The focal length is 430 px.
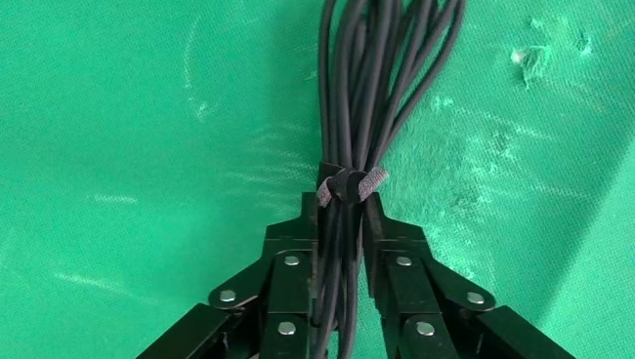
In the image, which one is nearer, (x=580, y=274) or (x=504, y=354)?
(x=504, y=354)

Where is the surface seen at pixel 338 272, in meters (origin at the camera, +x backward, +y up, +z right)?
(-0.162, -0.036, 0.008)

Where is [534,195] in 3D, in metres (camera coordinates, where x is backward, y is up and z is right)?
(-0.177, -0.007, 0.091)

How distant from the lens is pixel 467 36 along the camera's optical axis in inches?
6.68

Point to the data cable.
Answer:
(383, 67)

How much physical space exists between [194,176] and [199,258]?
37mm

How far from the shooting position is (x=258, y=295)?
108 millimetres

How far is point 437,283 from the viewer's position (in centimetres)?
11.1

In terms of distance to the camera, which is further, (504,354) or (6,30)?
(6,30)

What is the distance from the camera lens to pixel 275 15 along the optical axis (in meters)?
0.173

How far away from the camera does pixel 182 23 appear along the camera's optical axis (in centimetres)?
17.5

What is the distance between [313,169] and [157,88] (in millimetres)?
73

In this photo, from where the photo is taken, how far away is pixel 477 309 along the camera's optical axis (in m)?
0.101

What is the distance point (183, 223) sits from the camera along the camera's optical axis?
187 millimetres

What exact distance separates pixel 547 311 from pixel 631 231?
1.91 inches

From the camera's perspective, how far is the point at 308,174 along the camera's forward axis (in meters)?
0.181
